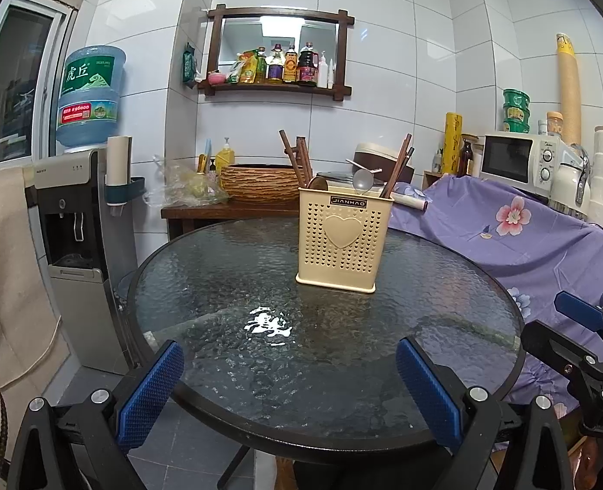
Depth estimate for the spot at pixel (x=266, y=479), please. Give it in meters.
0.564 m

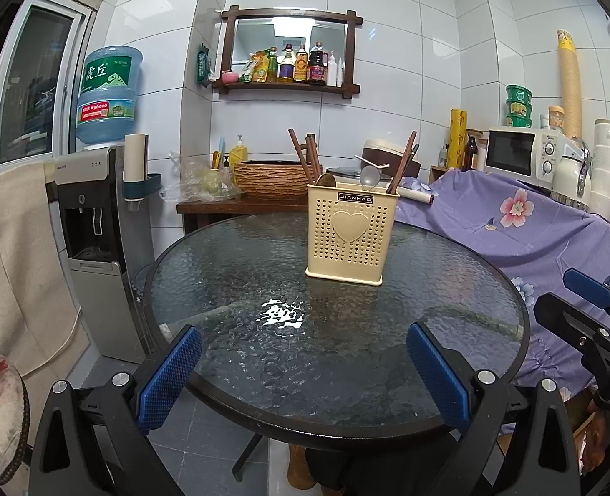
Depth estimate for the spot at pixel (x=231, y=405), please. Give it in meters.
0.195 m

